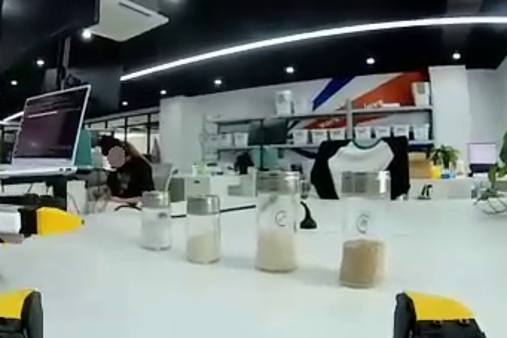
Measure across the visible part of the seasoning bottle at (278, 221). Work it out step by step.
Physical span ≈ 4.8 cm
Edges: (258, 221), (298, 222)
Apparent span = √((298 - 258)² + (222 - 221)²) = 40 px
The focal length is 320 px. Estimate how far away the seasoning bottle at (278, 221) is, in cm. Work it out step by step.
Depth = focal length · physical span / apparent span = 320 · 4.8 / 40 = 38.4 cm
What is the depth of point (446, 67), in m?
3.95
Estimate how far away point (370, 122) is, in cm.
465.1
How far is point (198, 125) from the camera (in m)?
5.97
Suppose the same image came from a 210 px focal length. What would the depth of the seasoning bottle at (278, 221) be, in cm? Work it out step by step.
Depth = focal length · physical span / apparent span = 210 · 4.8 / 40 = 25.2 cm
